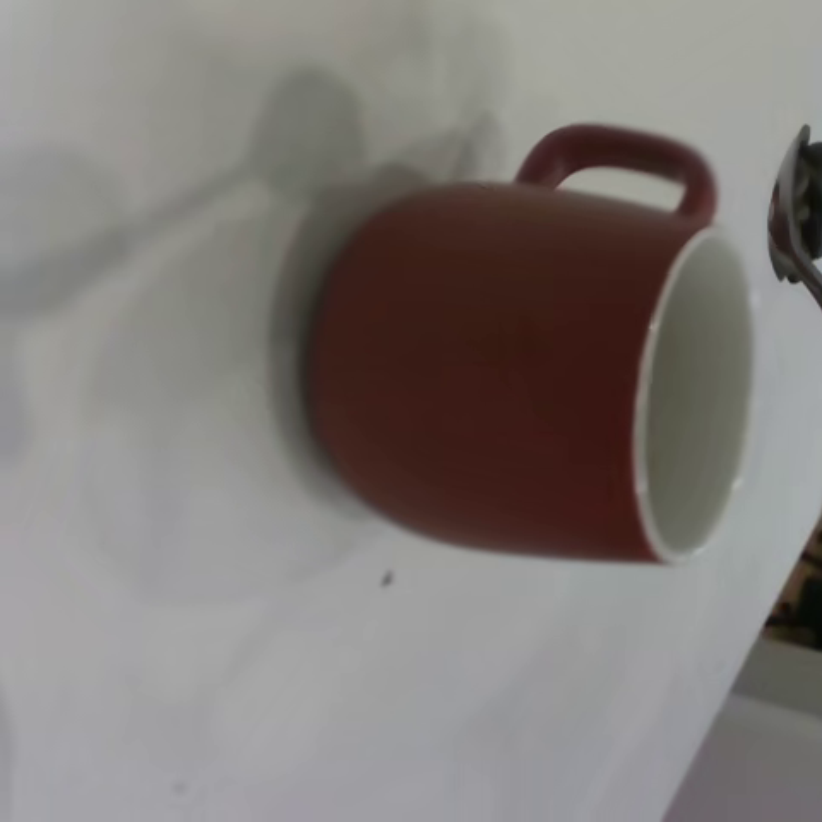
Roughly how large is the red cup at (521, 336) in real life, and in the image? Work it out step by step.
Actual size: about 11.4 cm
Edges: (314, 323), (750, 352)
Size in pixels = sqrt((750 - 314)^2 + (352 - 323)^2) = 437 px
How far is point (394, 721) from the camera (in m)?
0.315
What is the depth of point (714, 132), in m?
0.484
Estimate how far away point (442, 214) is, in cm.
24.4
